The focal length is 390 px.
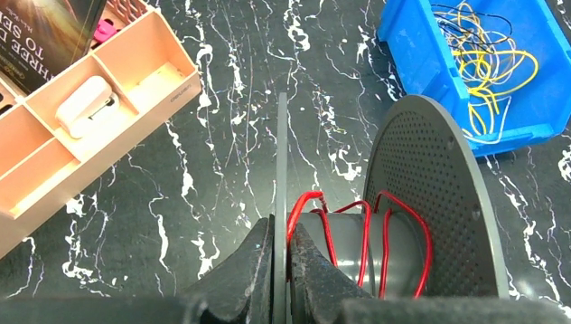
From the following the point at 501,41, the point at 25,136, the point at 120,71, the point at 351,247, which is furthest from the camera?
the point at 501,41

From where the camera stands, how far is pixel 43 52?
408 millimetres

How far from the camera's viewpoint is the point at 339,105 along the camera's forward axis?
50.5cm

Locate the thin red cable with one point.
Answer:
(386, 242)

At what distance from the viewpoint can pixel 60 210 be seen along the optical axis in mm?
422

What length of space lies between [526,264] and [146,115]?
46.7cm

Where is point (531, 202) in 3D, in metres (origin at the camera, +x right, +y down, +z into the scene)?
(0.305, 0.050, 0.476)

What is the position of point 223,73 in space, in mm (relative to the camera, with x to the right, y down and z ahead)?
(-79, -112, 508)

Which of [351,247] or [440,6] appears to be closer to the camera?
[351,247]

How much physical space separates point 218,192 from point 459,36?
0.380 m

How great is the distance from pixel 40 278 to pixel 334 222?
0.365m

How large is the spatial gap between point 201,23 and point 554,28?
0.427 metres

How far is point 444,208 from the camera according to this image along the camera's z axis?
14.4 cm

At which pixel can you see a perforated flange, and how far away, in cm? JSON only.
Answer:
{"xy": [444, 197], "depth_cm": 14.4}

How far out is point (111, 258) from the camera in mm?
407

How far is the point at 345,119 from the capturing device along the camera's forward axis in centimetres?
49.9

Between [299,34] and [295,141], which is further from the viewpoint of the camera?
[299,34]

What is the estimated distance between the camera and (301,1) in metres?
0.568

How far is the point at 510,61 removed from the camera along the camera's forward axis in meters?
0.488
